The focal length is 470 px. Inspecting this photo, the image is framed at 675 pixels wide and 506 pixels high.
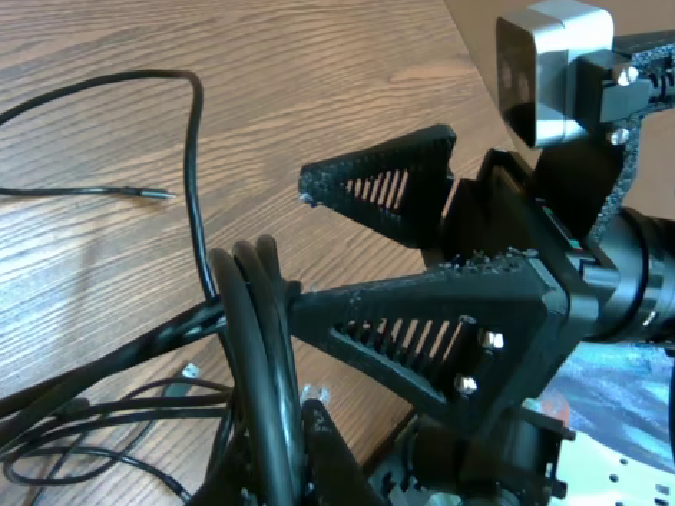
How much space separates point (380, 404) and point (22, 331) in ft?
1.16

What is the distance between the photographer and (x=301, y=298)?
15.3cm

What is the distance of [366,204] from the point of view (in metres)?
0.24

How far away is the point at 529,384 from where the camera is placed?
149 millimetres

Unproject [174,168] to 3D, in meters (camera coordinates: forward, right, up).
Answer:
(0.419, -0.151, 0.078)

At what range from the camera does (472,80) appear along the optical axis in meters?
0.82

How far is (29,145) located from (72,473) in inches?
9.79

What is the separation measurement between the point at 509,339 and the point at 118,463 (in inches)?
12.40

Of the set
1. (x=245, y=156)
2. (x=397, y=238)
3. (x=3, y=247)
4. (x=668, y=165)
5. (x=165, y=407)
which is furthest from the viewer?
(x=668, y=165)

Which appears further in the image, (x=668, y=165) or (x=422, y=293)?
(x=668, y=165)

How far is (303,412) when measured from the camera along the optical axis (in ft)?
0.28

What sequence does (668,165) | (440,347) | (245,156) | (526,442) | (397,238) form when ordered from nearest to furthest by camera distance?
(440,347)
(397,238)
(526,442)
(245,156)
(668,165)

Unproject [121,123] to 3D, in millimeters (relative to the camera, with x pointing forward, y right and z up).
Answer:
(395, -191, 114)

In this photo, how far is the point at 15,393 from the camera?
28.1 centimetres

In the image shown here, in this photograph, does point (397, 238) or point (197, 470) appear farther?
point (197, 470)

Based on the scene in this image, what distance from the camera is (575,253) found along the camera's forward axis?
6.11 inches

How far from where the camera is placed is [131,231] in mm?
380

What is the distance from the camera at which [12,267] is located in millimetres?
317

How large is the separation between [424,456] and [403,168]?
1.043ft

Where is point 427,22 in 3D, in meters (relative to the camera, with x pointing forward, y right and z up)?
(0.773, 0.145, 0.377)

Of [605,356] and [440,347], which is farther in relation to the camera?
[605,356]

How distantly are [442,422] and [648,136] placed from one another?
0.74 metres

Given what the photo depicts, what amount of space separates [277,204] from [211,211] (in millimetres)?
78
